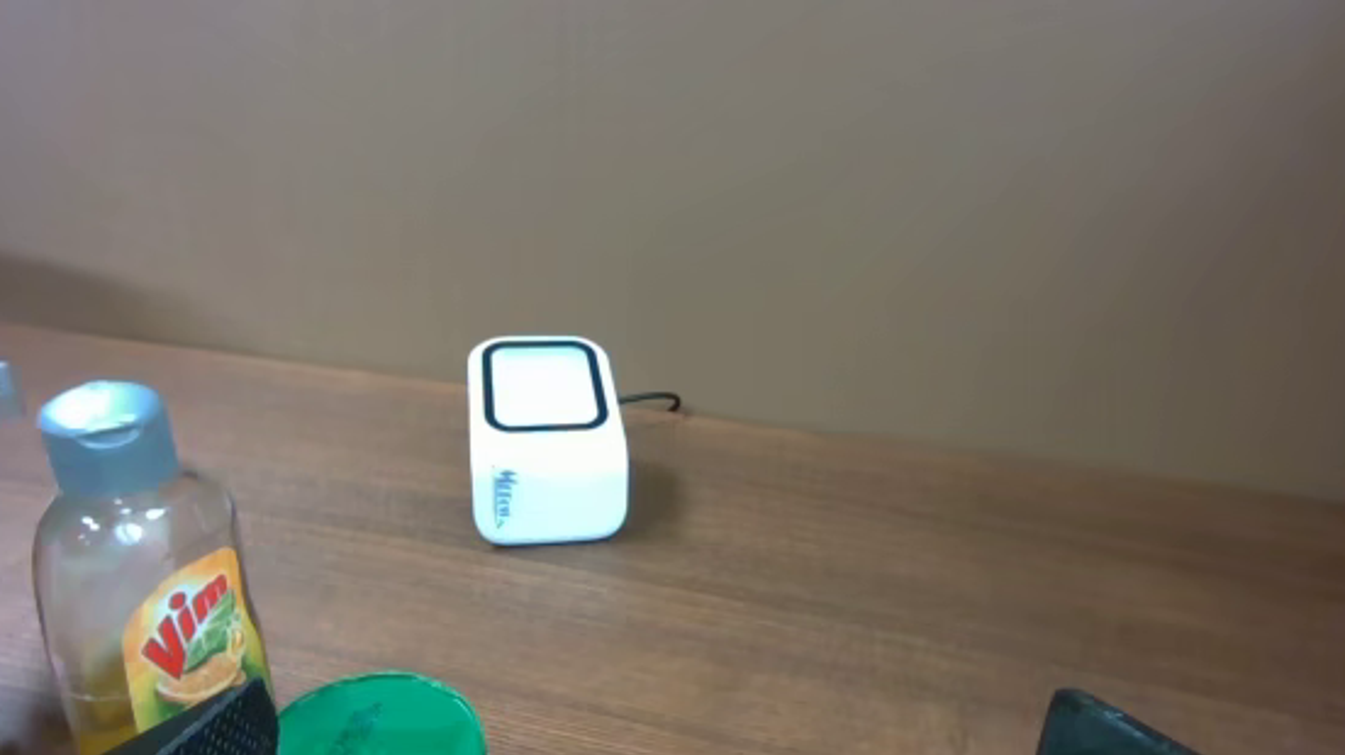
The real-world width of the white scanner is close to 0.087 metres.
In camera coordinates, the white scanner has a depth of 0.448 metres.
